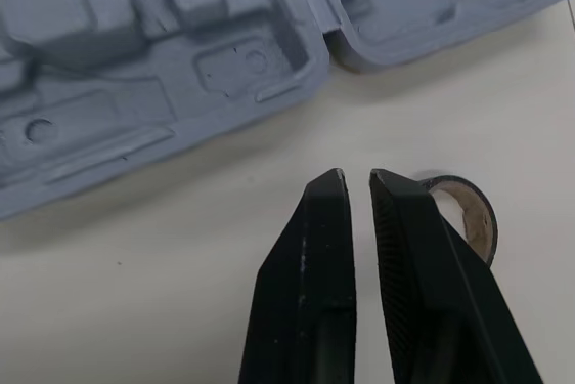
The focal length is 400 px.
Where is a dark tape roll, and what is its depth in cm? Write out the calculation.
Pixel: (481, 223)
Opposite edges: (442, 175), (496, 245)
Size in pixels = sqrt((496 - 442)**2 + (245 - 175)**2) = 88 px
Physical size ~ 3.5 cm
Distance from the camera = focal length * physical size / size in pixels = 400 * 3.5 / 88 = 15.9 cm
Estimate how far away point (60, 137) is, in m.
0.11
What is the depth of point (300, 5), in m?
0.13
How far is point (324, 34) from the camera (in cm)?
14.5
